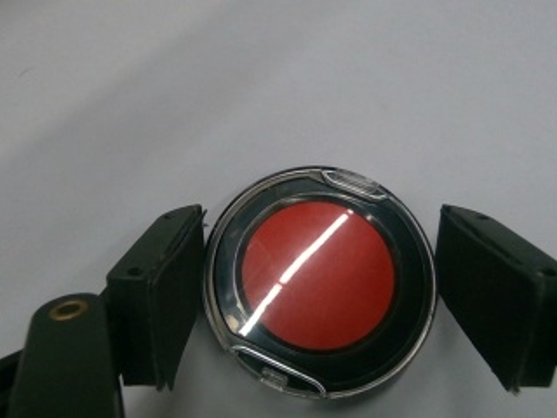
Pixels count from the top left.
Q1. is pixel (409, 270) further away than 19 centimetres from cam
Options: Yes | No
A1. No

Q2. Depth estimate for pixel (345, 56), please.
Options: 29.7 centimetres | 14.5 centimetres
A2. 14.5 centimetres

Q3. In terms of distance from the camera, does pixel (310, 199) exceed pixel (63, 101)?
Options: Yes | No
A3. No

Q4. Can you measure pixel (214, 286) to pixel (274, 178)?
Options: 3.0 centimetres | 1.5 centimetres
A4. 3.0 centimetres

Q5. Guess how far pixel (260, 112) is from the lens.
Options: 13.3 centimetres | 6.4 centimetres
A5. 13.3 centimetres

